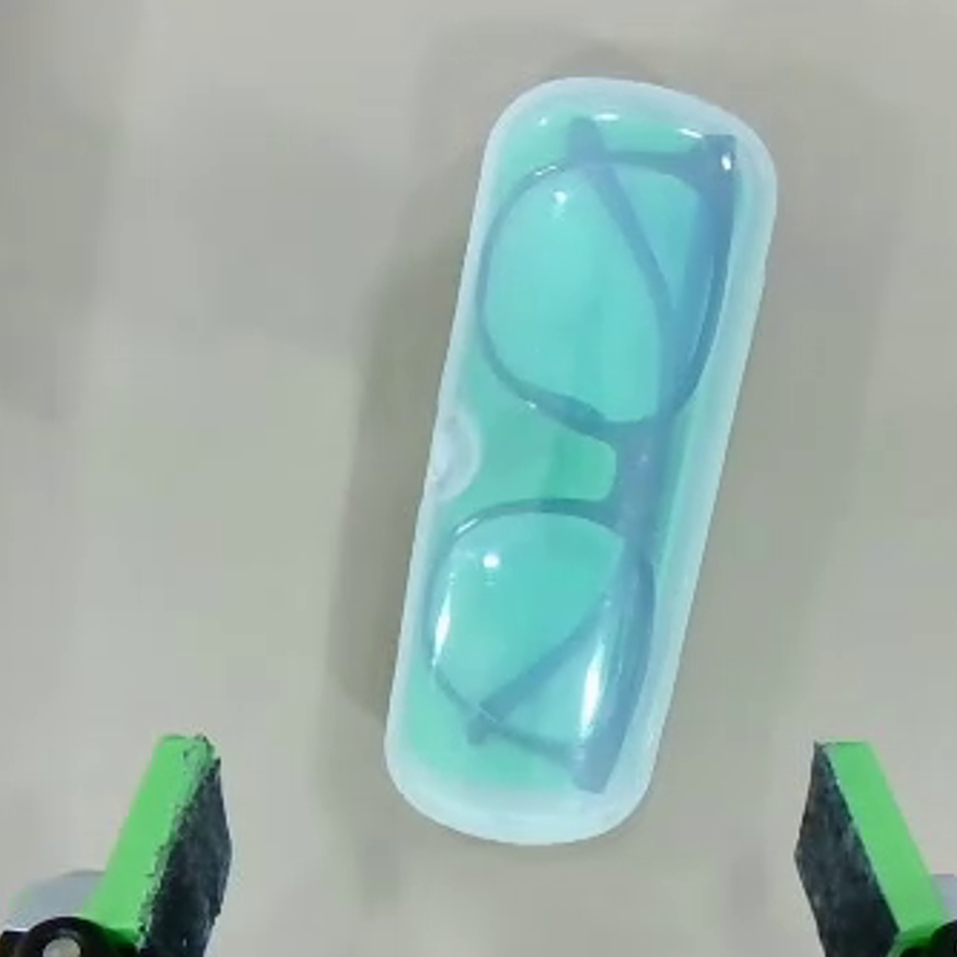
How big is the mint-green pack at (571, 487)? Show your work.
True size ≈ 17.2 cm
Edges: (505, 841), (648, 86)
Size in the image = √((648 − 505)² + (841 − 86)²) = 768 px
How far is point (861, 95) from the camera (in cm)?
22.6
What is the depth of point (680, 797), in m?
0.26
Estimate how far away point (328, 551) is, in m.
0.24
